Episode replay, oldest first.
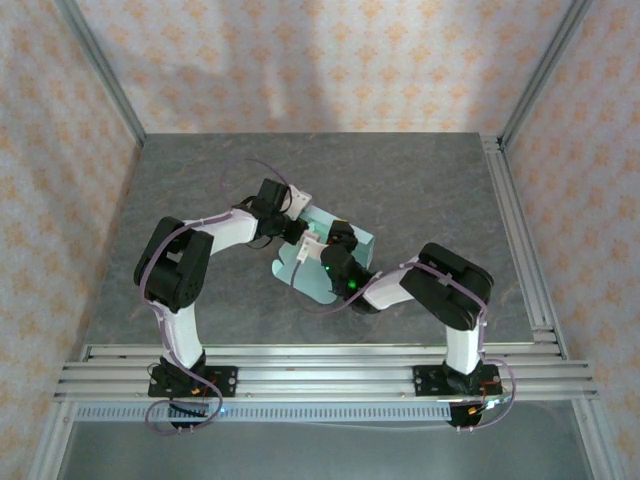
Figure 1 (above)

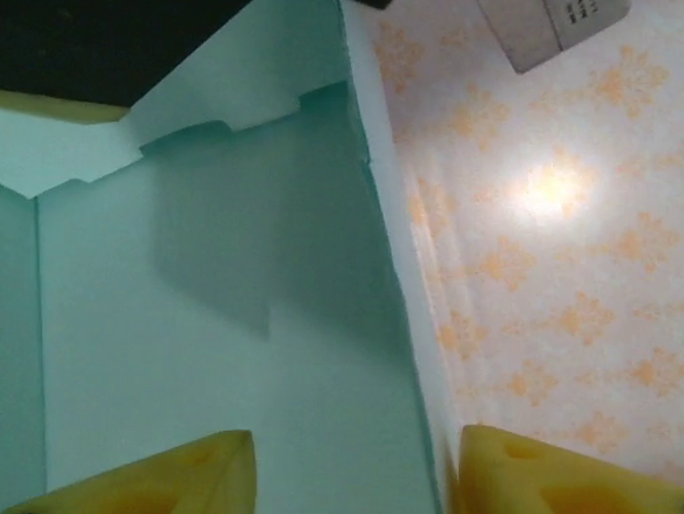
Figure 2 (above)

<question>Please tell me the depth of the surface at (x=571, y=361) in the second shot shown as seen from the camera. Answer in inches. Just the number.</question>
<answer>21.2</answer>
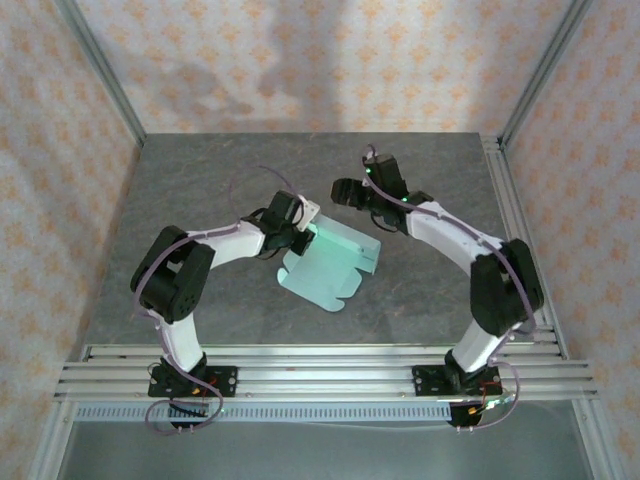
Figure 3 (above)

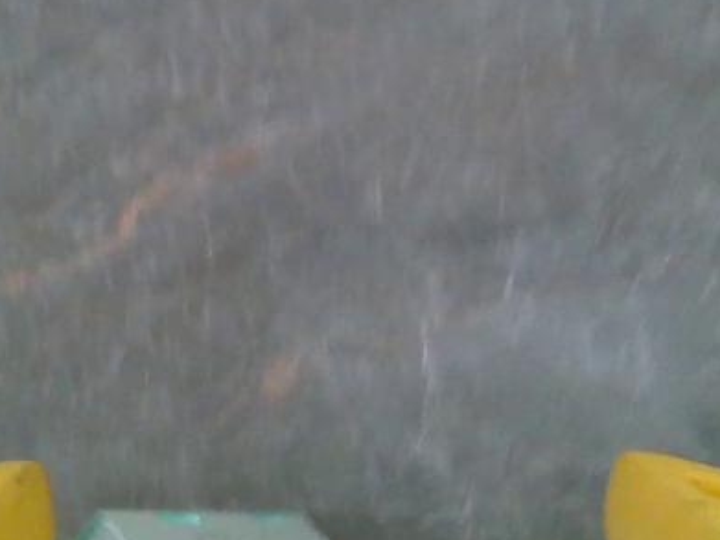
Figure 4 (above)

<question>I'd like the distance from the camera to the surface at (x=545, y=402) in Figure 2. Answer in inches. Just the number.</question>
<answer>22.3</answer>
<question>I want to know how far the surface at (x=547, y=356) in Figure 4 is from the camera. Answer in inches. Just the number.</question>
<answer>9.4</answer>
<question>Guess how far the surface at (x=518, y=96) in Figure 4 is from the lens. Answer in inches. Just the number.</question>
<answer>10.3</answer>
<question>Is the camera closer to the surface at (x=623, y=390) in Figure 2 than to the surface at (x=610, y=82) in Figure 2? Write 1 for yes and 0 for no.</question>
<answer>0</answer>
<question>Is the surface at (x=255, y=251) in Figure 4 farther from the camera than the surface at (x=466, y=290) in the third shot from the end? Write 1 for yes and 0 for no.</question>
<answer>0</answer>
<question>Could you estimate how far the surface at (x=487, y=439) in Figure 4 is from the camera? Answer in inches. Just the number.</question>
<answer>9.5</answer>
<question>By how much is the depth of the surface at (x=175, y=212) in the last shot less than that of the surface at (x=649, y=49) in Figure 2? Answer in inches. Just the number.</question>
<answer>3.7</answer>
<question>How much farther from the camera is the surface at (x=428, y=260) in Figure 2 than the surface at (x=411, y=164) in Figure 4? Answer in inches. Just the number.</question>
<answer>10.2</answer>
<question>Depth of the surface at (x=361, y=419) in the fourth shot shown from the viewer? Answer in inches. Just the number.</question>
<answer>10.3</answer>
